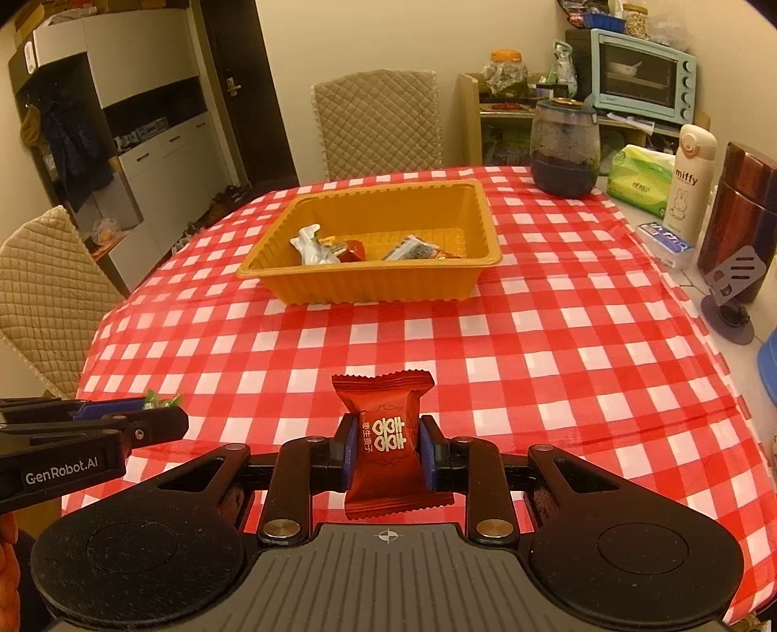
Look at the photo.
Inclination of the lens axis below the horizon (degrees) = 41°
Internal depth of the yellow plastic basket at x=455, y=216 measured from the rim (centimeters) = 6 cm
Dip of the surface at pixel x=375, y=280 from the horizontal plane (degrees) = 74°
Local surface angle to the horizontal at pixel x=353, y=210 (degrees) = 74°
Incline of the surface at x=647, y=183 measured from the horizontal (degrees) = 66°
